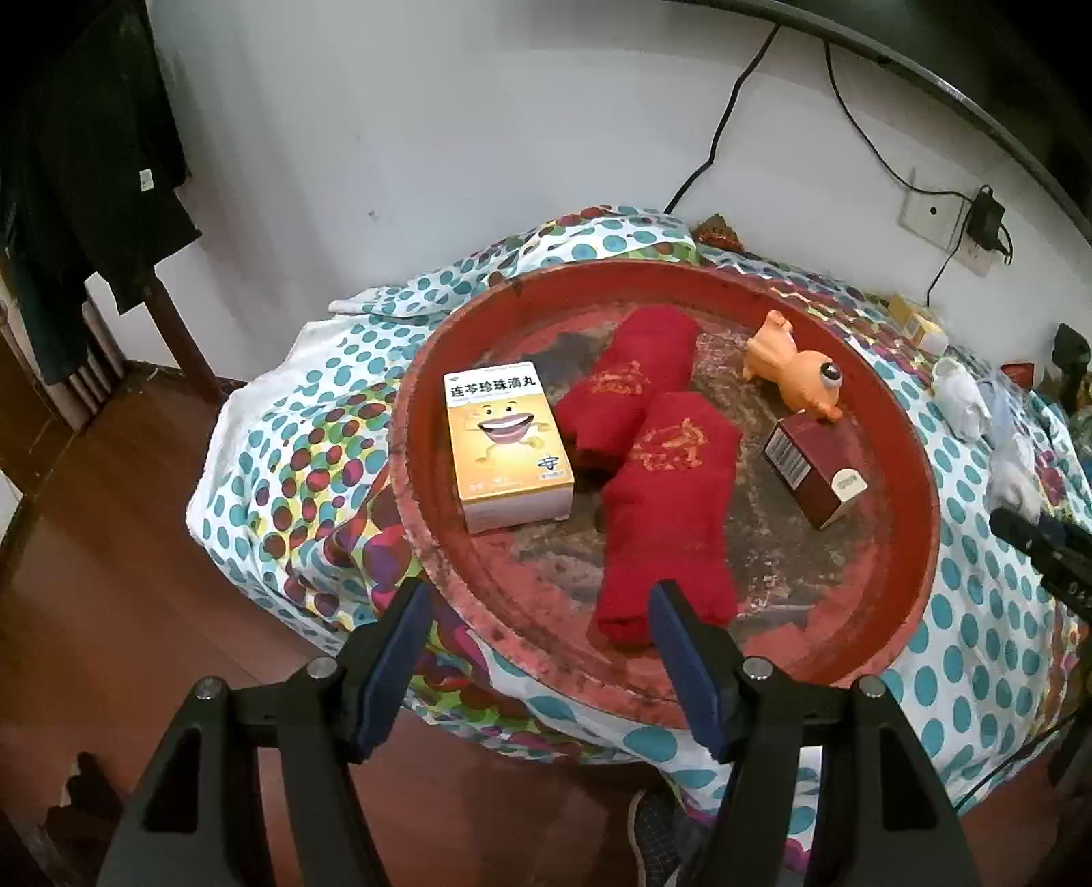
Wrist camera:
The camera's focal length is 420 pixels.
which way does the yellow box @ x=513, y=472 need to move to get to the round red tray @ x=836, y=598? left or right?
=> right
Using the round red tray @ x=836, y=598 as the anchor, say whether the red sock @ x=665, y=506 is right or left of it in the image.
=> left
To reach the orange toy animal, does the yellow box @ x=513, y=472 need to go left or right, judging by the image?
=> right
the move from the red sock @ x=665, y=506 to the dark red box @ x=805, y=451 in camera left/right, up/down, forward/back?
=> right 9.6 centimeters, then up 2.3 centimeters, then forward 4.4 centimeters
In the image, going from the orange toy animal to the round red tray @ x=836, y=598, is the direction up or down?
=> down
